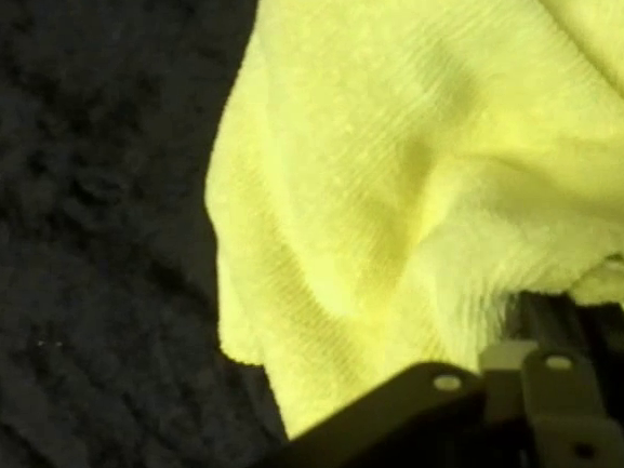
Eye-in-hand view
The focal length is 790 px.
The z-distance from the camera to pixel (91, 226) is 271 mm.
Judging by eye, pixel (479, 393) is 120 mm from the camera.
Of pixel (277, 44) and pixel (620, 196), the one with the larger depth is pixel (277, 44).
The depth of pixel (230, 409) minus the depth of pixel (430, 190) comes out to 97 mm.
As the crow flies, pixel (620, 196) to pixel (479, 393) is 63 mm.
The camera's distance to pixel (95, 268) comes out to 277 mm.
Pixel (95, 268) and pixel (430, 190) sit about 141 mm from each other.
The estimated distance from pixel (277, 44) to pixel (230, 409) is 136 mm.
